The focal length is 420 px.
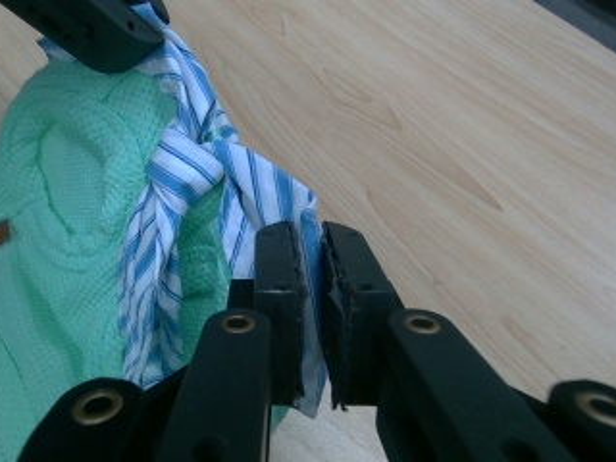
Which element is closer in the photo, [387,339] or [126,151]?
[387,339]

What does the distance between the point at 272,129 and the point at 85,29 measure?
0.420ft

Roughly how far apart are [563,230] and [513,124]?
7.3 cm

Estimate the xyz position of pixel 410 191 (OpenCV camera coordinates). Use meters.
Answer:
(0.054, -0.021, 0.230)

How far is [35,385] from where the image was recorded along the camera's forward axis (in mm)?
147

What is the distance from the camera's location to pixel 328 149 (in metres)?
0.23

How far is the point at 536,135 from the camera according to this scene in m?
0.27

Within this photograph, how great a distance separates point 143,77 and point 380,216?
135 millimetres

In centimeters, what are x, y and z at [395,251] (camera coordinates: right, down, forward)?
(4.3, 1.0, 21.1)

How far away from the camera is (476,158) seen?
0.817 feet

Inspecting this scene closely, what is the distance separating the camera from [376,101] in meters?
0.26

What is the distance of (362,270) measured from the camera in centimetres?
8.0

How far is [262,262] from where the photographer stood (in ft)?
0.26

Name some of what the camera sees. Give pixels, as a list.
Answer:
- green fabric (37,260)

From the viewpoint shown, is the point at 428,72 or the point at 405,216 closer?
the point at 405,216

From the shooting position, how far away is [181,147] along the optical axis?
95 millimetres

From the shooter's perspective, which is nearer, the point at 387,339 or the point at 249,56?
the point at 387,339

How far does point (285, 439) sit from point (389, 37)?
0.25m
